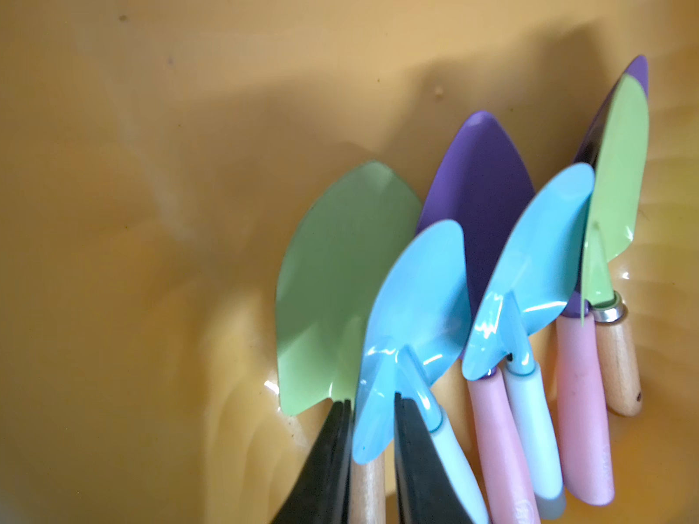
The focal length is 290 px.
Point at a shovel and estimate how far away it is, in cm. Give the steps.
Pixel: (354, 233)
Opposite edges: (287, 414), (379, 163)
Span in pixels = √((379 - 287)² + (414 - 163)²) = 267 px
True span ≈ 10.8 cm
Distance = focal length · true span / span in pixels = 290 · 10.8 / 267 = 11.7 cm
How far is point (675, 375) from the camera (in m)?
0.17
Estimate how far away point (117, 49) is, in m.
0.08
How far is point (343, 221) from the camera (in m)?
0.11
